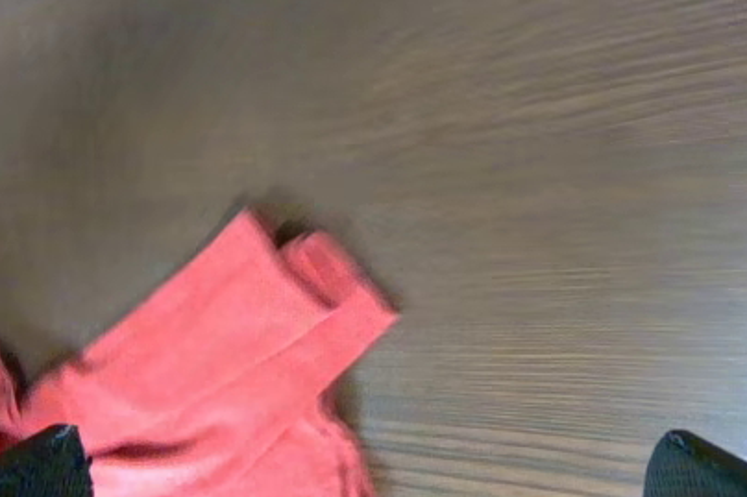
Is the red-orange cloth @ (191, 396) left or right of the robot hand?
Left
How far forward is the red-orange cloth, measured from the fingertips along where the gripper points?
21.3 cm
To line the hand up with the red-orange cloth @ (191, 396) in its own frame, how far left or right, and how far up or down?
10.7 cm to the left, 16.3 cm down
